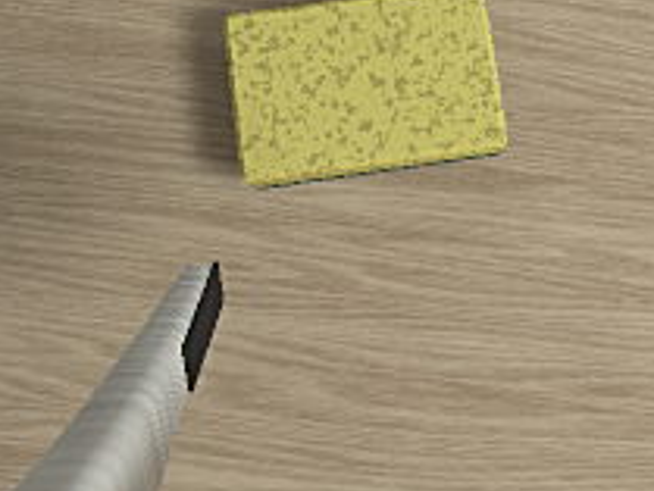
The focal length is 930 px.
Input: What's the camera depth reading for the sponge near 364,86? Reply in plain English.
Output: The sponge near 364,86 lies at roughly 0.318 meters from the camera.
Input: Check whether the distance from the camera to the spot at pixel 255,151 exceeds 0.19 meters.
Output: yes
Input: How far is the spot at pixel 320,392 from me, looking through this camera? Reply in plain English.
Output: The spot at pixel 320,392 lies at roughly 0.340 meters from the camera.
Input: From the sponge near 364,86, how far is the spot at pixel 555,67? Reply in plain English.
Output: The direct distance between the sponge near 364,86 and the spot at pixel 555,67 works out to 0.075 meters.
